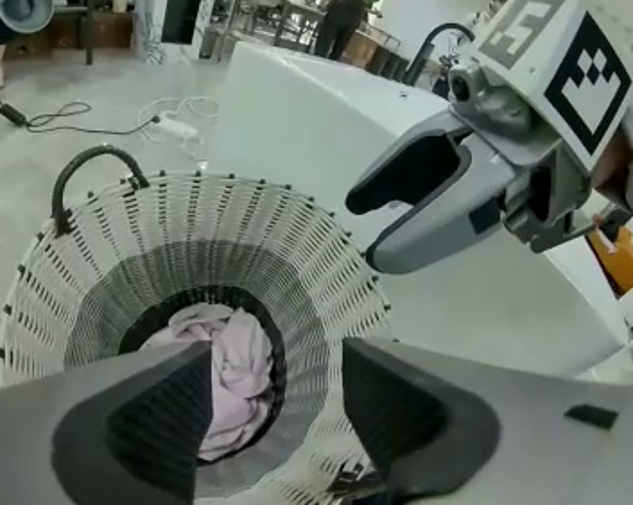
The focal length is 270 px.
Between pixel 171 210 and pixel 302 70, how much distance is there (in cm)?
27.4

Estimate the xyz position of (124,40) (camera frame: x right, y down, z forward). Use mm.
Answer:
(-1548, -1729, 1471)

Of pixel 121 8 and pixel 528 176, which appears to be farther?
pixel 121 8

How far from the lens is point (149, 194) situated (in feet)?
1.02

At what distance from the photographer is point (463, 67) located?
0.14m

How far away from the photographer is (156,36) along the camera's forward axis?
1.36m

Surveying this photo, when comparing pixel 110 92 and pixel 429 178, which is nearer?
pixel 429 178

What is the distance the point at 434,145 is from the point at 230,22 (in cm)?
289.6

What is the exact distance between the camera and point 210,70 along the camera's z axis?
176.6cm

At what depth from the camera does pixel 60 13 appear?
0.81 m

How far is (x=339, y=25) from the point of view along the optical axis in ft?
8.12

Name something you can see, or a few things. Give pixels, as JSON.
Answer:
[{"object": "pink cloth", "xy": [226, 371]}]

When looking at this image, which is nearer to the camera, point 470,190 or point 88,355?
point 470,190

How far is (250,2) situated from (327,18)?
0.94 meters

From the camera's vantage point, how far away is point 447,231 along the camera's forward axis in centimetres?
15.2

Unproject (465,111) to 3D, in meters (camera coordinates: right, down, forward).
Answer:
(0.102, -0.089, 0.157)

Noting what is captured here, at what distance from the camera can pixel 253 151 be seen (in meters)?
0.43
